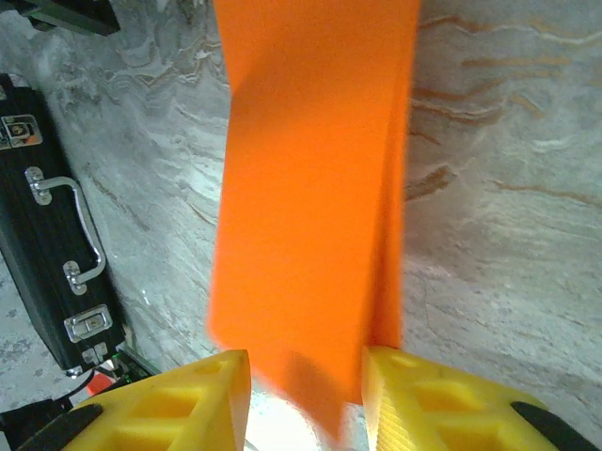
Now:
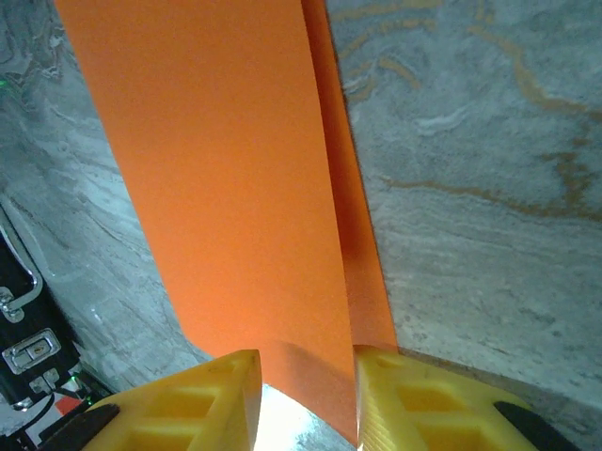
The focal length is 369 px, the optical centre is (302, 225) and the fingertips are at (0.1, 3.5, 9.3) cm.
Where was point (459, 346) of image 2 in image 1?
[540, 319]
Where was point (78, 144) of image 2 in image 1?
[196, 138]
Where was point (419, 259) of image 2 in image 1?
[516, 247]
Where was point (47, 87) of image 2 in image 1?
[179, 90]
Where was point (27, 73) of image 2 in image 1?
[161, 77]
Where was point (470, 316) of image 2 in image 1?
[554, 293]
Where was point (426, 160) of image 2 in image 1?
[536, 171]
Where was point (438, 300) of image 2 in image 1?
[528, 280]
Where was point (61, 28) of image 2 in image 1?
[213, 45]
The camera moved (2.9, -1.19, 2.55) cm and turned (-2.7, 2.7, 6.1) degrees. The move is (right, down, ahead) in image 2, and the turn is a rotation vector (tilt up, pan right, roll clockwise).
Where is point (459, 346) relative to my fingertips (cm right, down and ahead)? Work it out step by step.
Match in image 1: (540, 319)
Lens distortion: small
With the camera's turn undone = (540, 319) rotated by (2.7, -2.7, -6.1) degrees = (521, 274)
Shift in y = 274 − 346 = -72 px
Pixels from centre = 274 − 225 = 49 px
Depth = (focal length × move down − pixels from centre × move ahead) ÷ shift = (369 × (-1.19) − 49 × 2.55) ÷ (-72) = (-439.11 − 124.95) ÷ (-72) = -564.06 ÷ (-72) = 7.8 cm
Right of the camera = (x − centre x) × depth ÷ focal length = (459 − 302) × 7.8 ÷ 369 = 3.3 cm
Down from the camera = (y − centre y) × depth ÷ focal length = (346 − 225) × 7.8 ÷ 369 = 2.6 cm
Offset = (right, down, depth) − fingertips = (3.3, 2.6, 7.8) − (0.1, 3.5, 9.3) = (3.2, -0.9, -1.5) cm
Between the fingers? maybe
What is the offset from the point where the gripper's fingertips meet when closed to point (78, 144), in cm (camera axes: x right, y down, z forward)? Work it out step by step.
Match in image 1: (196, 138)
Lens distortion: small
With the camera's turn undone = (196, 138) rotated by (2.7, -2.7, -6.1) degrees = (166, 131)
Shift in x = 166 − 78 = 88 px
Pixels from centre = 166 − 302 = -136 px
Depth = (focal length × move right − pixels from centre × move ahead) ÷ shift = (369 × 2.9 − (-136) × 2.55) ÷ 88 = (1070.1 − (-346.8)) ÷ 88 = 1416.9 ÷ 88 = 16.1 cm
Right of the camera = (x − centre x) × depth ÷ focal length = (78 − 302) × 16.1 ÷ 369 = -9.8 cm
Down from the camera = (y − centre y) × depth ÷ focal length = (144 − 225) × 16.1 ÷ 369 = -3.5 cm
Offset = (right, down, depth) − fingertips = (-9.8, -3.5, 16.1) − (0.1, 3.5, 9.3) = (-9.9, -7.0, 6.8) cm
Between the fingers? no
